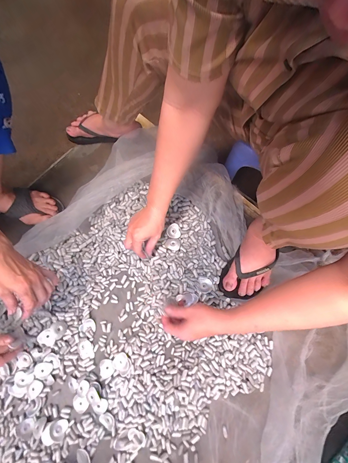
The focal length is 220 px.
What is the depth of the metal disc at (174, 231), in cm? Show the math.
Edges: (173, 223), (173, 238)
True span ≈ 3.9 cm
Apparent span = 238 − 223 = 15 px
Depth = focal length × true span ÷ apparent span = 220 × 3.9 ÷ 15 = 57.2 cm
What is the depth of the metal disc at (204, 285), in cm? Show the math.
Edges: (205, 277), (205, 293)
True span ≈ 4.0 cm
Apparent span = 293 − 277 = 16 px
Depth = focal length × true span ÷ apparent span = 220 × 4.0 ÷ 16 = 55.0 cm
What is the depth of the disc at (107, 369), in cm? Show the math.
Edges: (105, 359), (105, 379)
True span ≈ 4.5 cm
Apparent span = 379 − 359 = 20 px
Depth = focal length × true span ÷ apparent span = 220 × 4.5 ÷ 20 = 49.5 cm
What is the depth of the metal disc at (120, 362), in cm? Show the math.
Edges: (121, 352), (121, 371)
True span ≈ 4.3 cm
Apparent span = 371 − 352 = 19 px
Depth = focal length × true span ÷ apparent span = 220 × 4.3 ÷ 19 = 49.8 cm
